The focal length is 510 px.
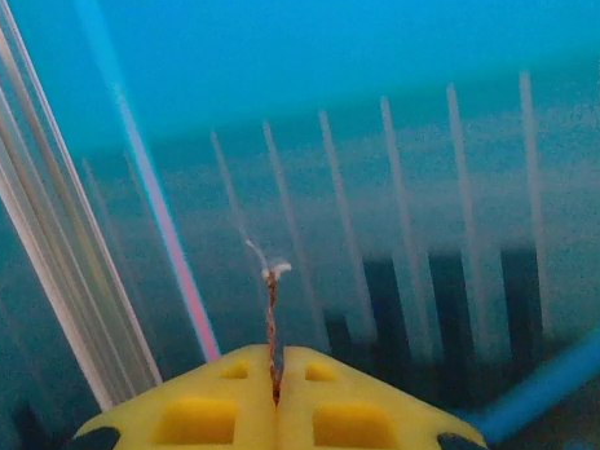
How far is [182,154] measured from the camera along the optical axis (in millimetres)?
341

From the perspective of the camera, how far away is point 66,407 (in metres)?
0.382

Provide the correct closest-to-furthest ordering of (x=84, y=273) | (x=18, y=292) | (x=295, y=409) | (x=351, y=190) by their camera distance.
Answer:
(x=295, y=409) → (x=351, y=190) → (x=18, y=292) → (x=84, y=273)

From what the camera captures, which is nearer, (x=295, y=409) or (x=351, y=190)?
(x=295, y=409)

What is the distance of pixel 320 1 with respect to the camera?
275mm

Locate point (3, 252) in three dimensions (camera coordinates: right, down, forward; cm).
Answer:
(-20.6, 2.0, 33.8)

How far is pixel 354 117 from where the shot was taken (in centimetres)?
30.1

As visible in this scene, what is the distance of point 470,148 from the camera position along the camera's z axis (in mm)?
292

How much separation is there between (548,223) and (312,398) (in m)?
0.270

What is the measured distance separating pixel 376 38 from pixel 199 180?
151 millimetres

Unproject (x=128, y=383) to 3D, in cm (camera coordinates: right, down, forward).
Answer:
(-14.5, 13.3, 42.3)

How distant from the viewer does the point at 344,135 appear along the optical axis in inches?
12.10

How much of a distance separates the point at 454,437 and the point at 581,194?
0.266 meters

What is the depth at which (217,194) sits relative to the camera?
0.348 meters

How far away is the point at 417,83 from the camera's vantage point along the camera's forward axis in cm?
28.3

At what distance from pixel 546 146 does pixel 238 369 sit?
255 millimetres

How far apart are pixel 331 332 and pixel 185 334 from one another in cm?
12.3

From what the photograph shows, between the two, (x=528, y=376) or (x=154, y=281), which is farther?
(x=154, y=281)

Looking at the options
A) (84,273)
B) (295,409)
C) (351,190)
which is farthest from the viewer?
(84,273)

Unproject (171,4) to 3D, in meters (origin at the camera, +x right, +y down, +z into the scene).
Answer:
(-0.079, -0.135, 0.295)

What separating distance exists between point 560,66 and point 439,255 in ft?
0.423

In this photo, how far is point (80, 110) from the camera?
0.344m

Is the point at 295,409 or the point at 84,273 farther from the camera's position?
the point at 84,273
